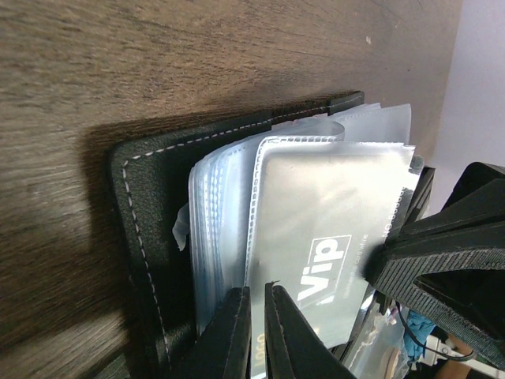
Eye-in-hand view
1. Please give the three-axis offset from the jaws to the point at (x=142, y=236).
left by 25 millimetres, then up by 35 millimetres, then back by 16 millimetres
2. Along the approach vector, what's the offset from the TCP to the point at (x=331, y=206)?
roughly 15 millimetres
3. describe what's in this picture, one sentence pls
Black gripper fingers are at an open dark stitched case holding clear plastic sleeves, one printed with "Vip", on a brown wooden surface.
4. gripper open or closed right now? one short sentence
The gripper looks open, with a gap between its black fingers.
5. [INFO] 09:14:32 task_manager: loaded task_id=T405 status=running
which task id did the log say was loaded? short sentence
The loaded task id is T405.
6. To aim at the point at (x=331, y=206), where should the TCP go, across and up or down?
right by 23 millimetres, then up by 26 millimetres
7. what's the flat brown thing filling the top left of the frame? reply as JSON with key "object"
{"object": "wooden surface"}
